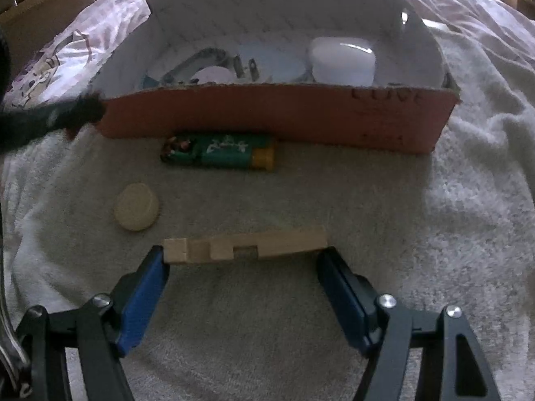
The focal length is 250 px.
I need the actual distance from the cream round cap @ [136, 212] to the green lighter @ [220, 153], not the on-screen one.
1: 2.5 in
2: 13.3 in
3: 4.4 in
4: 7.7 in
1
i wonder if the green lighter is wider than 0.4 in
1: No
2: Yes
2
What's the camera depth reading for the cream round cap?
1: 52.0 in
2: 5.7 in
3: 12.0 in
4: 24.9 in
2
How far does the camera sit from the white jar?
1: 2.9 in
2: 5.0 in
2
